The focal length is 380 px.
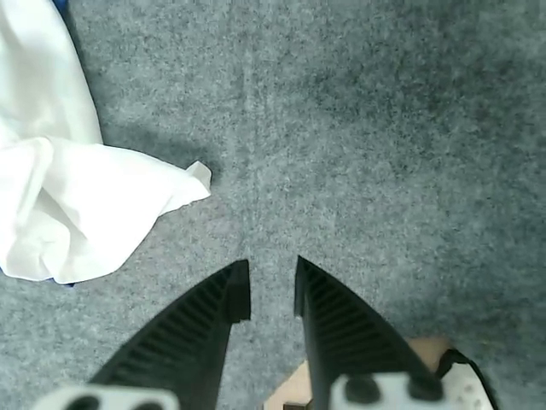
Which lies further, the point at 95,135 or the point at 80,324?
the point at 80,324

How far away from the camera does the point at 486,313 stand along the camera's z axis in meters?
0.224

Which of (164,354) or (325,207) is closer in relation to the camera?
(164,354)

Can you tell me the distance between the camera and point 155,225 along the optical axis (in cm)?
23.2

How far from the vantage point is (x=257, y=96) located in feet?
0.684

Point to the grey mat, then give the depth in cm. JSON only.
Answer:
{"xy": [384, 128], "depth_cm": 20.7}

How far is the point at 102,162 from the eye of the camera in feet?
0.645

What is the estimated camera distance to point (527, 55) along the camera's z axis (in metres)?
0.193

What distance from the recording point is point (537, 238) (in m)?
0.213

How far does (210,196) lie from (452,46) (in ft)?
0.493

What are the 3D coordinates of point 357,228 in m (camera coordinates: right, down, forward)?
(0.049, 0.013, 0.221)

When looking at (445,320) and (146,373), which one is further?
(445,320)

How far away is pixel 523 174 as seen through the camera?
0.680ft

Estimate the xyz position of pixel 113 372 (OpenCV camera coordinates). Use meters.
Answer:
(-0.033, 0.034, 0.080)

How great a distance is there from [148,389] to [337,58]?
178mm

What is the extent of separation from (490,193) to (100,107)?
0.727ft

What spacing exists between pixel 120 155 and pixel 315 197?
10.6cm

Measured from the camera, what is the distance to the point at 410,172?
0.695 feet
